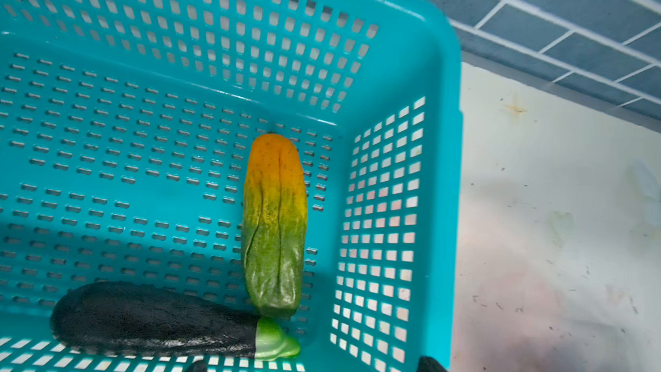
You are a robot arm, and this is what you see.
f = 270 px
Operator: In the photo, is the glossy eggplant at (154, 321) further right or further left than the teal basket at (443, 76)?
Robot: Left
Operator: On screen, must the teal basket at (443, 76) move down or up to reach the glossy eggplant at (154, 321)?
Robot: Down
